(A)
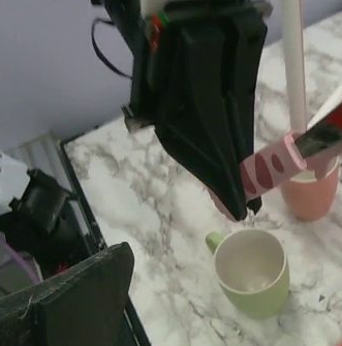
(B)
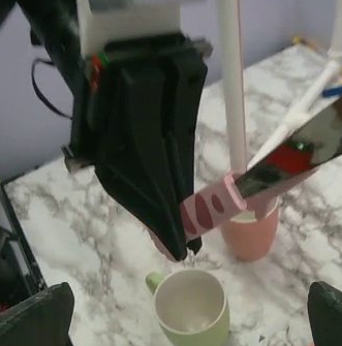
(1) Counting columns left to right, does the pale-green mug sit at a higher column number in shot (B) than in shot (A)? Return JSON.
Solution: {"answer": "no"}
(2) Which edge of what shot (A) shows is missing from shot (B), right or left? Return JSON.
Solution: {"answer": "left"}
